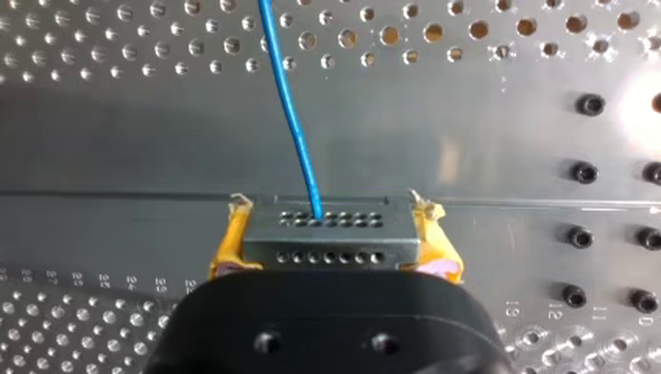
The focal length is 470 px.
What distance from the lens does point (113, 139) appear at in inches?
10.73

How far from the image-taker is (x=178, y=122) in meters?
0.260

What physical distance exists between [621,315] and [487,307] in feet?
0.200

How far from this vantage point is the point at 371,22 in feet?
0.730

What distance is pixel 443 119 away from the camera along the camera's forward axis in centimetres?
22.4

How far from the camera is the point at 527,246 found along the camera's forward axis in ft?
0.749

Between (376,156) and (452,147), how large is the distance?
0.037 meters

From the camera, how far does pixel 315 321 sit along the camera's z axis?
7.7 cm

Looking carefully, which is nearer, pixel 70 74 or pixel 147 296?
pixel 70 74

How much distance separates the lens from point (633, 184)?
0.210 metres

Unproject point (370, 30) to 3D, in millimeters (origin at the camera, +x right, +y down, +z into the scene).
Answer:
(20, -77, 224)

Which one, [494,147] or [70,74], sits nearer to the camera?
[494,147]

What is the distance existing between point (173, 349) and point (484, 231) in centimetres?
18.8

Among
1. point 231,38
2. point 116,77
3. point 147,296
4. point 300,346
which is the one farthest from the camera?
point 147,296

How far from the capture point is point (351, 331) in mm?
75

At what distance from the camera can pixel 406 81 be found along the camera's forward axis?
225 mm

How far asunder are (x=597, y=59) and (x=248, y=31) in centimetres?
16.3

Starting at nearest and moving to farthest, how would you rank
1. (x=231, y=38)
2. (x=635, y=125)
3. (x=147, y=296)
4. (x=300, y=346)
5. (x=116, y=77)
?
1. (x=300, y=346)
2. (x=635, y=125)
3. (x=231, y=38)
4. (x=116, y=77)
5. (x=147, y=296)

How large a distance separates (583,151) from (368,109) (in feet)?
0.329

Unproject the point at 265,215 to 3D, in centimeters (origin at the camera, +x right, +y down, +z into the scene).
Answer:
(-1.7, 0.6, 12.2)

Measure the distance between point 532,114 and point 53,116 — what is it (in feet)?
0.868

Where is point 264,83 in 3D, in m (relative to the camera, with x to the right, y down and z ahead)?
(-0.034, -0.057, 0.242)

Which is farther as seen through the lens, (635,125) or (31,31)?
(31,31)
